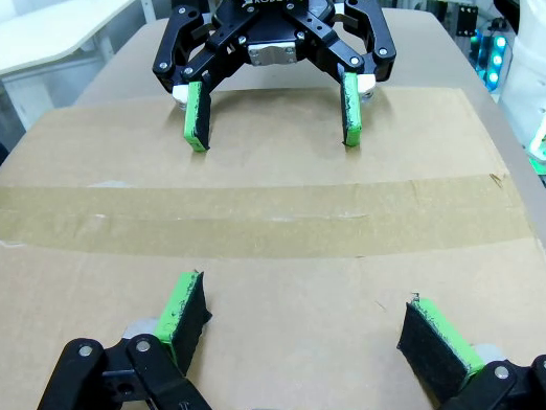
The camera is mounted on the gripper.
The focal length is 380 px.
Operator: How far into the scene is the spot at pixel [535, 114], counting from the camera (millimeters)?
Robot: 493 mm.
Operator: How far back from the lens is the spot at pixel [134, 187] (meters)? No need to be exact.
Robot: 0.21 m.
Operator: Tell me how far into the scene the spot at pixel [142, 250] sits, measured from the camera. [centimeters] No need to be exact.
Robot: 18 cm.
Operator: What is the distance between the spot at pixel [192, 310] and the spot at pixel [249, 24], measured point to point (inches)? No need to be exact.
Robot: 7 in.
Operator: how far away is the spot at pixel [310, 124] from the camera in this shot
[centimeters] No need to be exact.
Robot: 24 cm.
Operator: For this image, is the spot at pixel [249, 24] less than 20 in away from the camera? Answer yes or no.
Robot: Yes.
